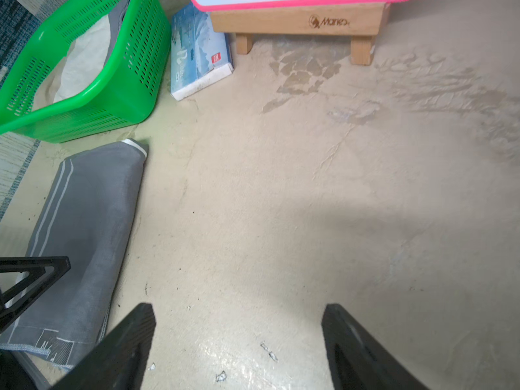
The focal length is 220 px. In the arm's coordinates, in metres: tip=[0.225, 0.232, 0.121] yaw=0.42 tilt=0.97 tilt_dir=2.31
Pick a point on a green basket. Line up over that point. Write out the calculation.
Green basket: at (114, 103)
Going straight down, the gripper lands at: (292, 311)
Error right in the picture ≈ -0.209 m
Error up in the picture ≈ 0.240 m
Picture right, in the arm's axes = (cos(yaw), sin(yaw)) = (cos(0.42), sin(0.42)) = (0.913, 0.408)
Picture up, in the arm's axes = (-sin(yaw), cos(yaw)) = (-0.408, 0.913)
Move = error right × picture right + error up × picture up = -0.209 × (0.913, 0.408) + 0.240 × (-0.408, 0.913) = (-0.289, 0.134) m
Goal = tip + move = (0.225, 0.232) + (-0.289, 0.134) = (-0.064, 0.366) m
Distance to move = √((-0.289)² + 0.134²) = 0.319 m
Lined up before the move (within 0.02 m)? 0.319 ≥ 0.02, so no
